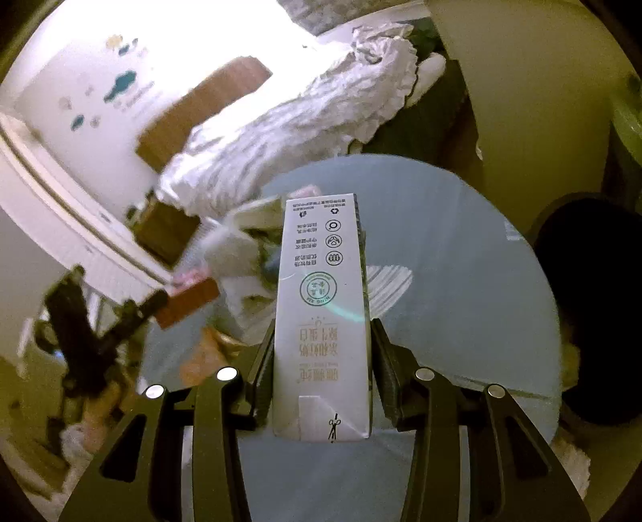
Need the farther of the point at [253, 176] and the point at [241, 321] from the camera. The point at [253, 176].
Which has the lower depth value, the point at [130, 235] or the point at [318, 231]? The point at [318, 231] is nearer the lens.
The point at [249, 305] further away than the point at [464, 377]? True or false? true
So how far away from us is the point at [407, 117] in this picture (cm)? Roughly 67.0 centimetres.
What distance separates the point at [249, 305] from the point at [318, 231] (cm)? Roughly 17.9 centimetres in a straight line.
